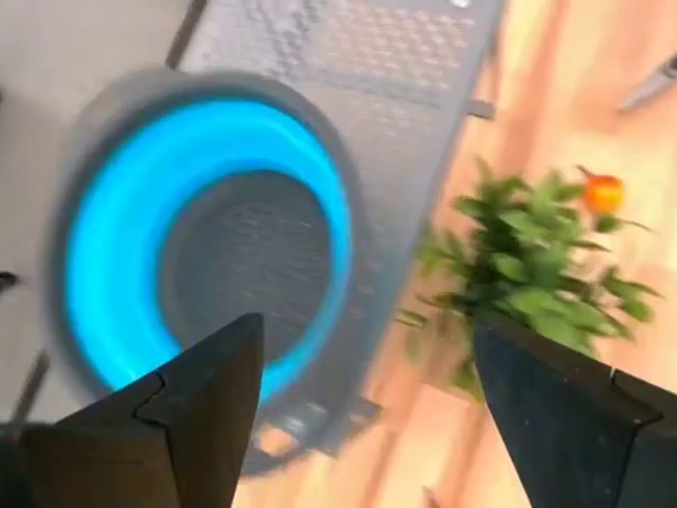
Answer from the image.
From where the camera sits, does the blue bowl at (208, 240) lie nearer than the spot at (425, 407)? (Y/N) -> Y
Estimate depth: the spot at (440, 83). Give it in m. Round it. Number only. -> 0.29
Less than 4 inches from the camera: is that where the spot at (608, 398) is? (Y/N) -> Y
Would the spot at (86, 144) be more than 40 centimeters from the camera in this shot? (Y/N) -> N
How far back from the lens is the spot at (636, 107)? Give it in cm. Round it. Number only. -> 40
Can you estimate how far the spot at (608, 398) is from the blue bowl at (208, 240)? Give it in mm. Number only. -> 273
